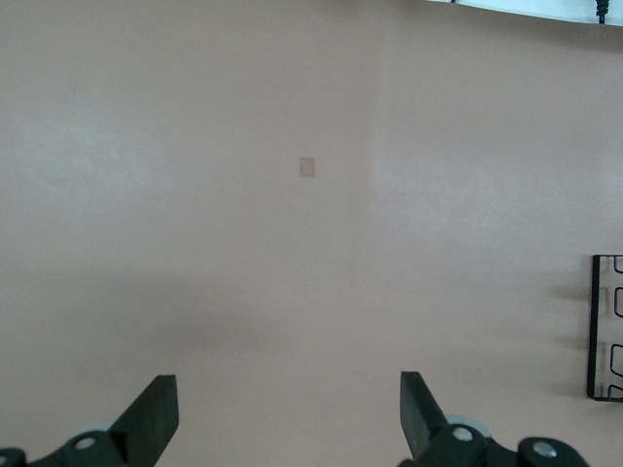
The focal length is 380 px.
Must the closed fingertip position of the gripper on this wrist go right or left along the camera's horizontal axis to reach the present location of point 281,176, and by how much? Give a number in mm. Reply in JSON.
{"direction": "left", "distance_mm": 40}

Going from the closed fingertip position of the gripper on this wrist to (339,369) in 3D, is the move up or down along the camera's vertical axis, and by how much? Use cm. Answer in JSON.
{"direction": "down", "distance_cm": 14.1}

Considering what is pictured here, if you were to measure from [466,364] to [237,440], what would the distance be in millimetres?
375

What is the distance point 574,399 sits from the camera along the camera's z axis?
58.5cm

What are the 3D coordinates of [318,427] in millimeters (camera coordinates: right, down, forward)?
(7, 294, 581)

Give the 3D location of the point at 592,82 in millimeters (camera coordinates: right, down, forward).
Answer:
(434, -243, 584)

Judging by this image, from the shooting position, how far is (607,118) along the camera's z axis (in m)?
0.584

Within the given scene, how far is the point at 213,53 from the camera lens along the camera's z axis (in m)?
0.577

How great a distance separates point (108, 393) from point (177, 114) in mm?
444

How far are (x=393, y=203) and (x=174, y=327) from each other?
0.388m

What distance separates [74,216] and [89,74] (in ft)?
0.722

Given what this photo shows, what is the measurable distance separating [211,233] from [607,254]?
0.618 metres

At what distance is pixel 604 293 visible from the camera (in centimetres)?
58.2

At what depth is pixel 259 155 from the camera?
58.0cm

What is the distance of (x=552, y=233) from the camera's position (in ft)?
1.918

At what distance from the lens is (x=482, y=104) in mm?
583

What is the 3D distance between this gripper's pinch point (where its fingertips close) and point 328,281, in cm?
41.9

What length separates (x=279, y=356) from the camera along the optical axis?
0.581 meters

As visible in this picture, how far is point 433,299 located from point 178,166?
44.4 cm

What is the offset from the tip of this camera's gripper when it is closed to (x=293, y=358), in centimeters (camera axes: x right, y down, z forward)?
(-2.2, 12.4, 41.7)

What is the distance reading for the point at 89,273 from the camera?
57.8cm

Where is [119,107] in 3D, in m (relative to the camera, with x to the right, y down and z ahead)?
(-0.301, -0.201, 0.576)
